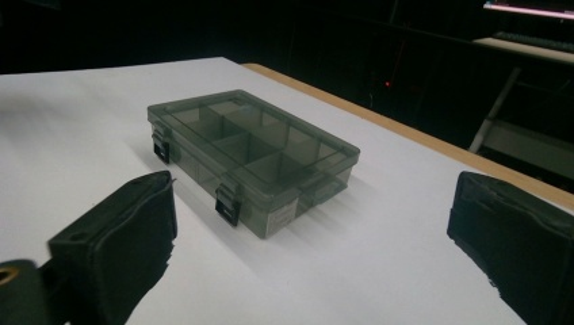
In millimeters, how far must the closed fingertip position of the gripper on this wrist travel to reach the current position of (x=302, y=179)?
133

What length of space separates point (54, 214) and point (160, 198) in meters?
0.22

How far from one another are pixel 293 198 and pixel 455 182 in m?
0.24

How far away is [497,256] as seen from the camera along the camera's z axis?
7.2 cm

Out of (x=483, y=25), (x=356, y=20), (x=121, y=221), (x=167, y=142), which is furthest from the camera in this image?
(x=483, y=25)

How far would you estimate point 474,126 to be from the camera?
175.3 cm

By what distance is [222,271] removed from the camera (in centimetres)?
21.3

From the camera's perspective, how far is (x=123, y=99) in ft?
1.44

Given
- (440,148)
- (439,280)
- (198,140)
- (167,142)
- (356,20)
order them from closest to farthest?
(439,280) < (198,140) < (167,142) < (440,148) < (356,20)

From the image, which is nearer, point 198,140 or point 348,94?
point 198,140

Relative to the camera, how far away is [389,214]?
0.29m

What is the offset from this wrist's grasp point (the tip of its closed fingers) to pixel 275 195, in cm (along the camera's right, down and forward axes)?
(-1.7, 1.8, 10.8)

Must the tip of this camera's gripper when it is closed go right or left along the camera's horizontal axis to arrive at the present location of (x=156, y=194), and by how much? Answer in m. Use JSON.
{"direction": "left", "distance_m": 0.042}

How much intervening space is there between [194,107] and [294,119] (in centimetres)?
12.4

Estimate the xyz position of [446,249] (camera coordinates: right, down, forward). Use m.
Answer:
(0.142, 0.078, 0.261)

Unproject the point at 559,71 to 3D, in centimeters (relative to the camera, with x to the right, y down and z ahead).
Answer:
(79.7, -26.6, 85.4)

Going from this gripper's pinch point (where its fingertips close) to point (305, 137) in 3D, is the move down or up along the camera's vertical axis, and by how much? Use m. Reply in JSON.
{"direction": "up", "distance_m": 0.035}

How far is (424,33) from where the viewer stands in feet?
3.73

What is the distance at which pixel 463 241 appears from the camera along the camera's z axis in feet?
0.27

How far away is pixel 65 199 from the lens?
251mm

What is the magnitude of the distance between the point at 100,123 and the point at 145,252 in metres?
0.37

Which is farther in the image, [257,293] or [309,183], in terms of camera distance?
[309,183]

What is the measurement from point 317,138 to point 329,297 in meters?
0.17

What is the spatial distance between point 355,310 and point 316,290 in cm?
2.9

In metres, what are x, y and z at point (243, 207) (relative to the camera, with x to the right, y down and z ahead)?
(-0.036, 0.038, 0.244)

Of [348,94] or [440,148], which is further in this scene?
[348,94]

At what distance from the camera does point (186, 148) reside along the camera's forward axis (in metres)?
0.28
